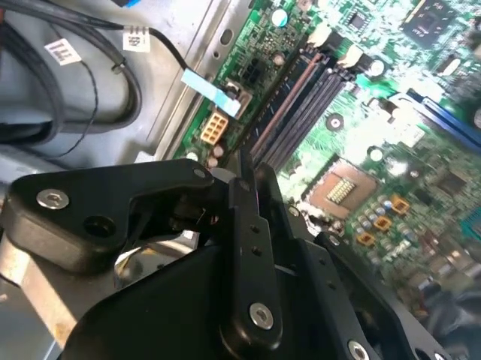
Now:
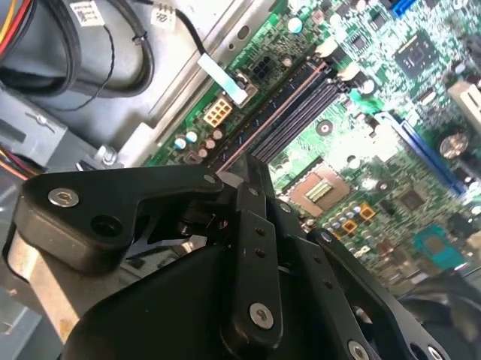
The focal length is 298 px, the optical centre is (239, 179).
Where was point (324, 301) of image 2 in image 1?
on the gripper
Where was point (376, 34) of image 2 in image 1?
[376, 7]
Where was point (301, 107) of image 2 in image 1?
[304, 105]
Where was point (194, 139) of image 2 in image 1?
[195, 160]
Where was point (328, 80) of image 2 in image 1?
[329, 70]
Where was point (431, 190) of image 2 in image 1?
[472, 168]
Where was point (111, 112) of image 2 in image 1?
[109, 145]
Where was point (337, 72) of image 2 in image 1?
[336, 60]
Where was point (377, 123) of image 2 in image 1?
[394, 106]
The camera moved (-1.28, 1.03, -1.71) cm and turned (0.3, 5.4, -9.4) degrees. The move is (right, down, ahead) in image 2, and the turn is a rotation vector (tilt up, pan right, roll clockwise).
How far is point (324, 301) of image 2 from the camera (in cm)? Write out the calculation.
In image 1: it moves with the camera, so can't triangulate
Depth by eye ≈ 7.3 cm
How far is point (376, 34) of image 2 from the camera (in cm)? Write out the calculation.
In image 1: (376, 7)
Lens distortion: small
Without the rotation = (376, 7) rotated by (-0.3, -5.4, 9.4) degrees = (368, 37)
Shift in x = 368 − 376 = -8 px, too small to triangulate
Depth by eye ≈ 18.3 cm
